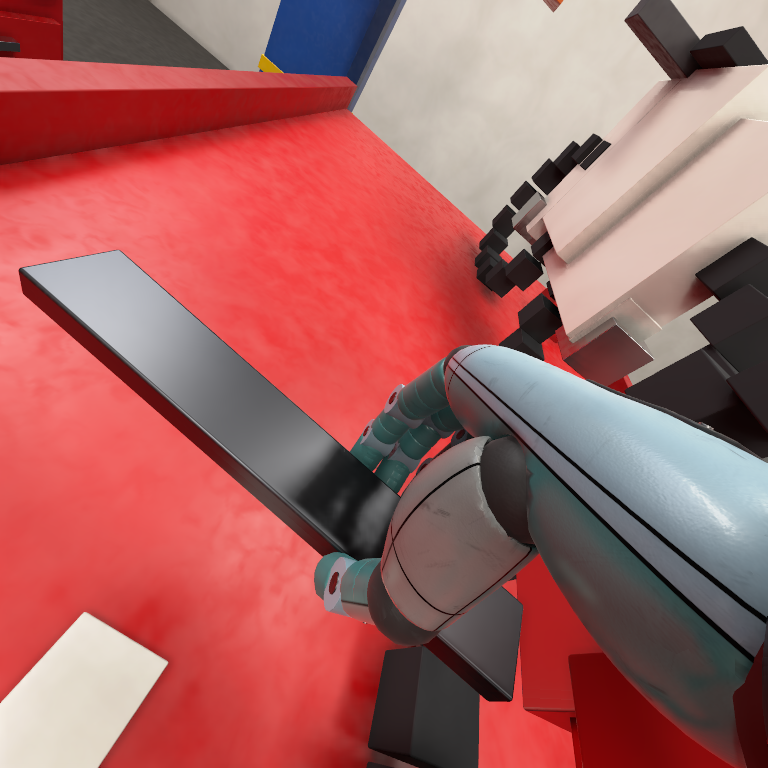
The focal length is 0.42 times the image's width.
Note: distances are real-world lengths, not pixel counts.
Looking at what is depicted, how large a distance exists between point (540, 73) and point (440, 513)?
3731mm

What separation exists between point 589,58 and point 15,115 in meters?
3.584

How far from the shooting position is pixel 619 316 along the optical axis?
57.8 centimetres

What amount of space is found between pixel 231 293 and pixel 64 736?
44.2 cm

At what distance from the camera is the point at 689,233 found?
0.514m

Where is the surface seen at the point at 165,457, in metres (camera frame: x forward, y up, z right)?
(0.332, -0.070, -0.207)

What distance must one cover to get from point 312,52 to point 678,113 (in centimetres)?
178.7

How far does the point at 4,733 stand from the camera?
0.203 meters

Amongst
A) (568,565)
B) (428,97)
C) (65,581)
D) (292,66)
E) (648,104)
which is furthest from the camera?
(428,97)

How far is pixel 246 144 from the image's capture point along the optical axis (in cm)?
75.4

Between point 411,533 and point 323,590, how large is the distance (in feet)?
0.270

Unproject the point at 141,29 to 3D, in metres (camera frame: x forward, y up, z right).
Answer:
(2.591, 2.614, -1.788)

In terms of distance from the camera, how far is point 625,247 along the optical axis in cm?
62.6

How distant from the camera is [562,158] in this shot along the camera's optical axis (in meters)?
1.029

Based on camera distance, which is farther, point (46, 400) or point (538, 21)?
point (538, 21)

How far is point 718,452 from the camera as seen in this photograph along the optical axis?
0.200 ft

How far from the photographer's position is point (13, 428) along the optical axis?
281 mm

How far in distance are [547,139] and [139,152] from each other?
3387mm

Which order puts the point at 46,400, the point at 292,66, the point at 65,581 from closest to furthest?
the point at 65,581 < the point at 46,400 < the point at 292,66

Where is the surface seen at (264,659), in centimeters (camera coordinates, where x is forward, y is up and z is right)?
(29.2, -22.9, -9.9)

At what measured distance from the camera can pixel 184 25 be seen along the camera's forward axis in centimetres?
298.6

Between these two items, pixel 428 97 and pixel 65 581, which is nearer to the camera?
pixel 65 581

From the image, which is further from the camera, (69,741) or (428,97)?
(428,97)
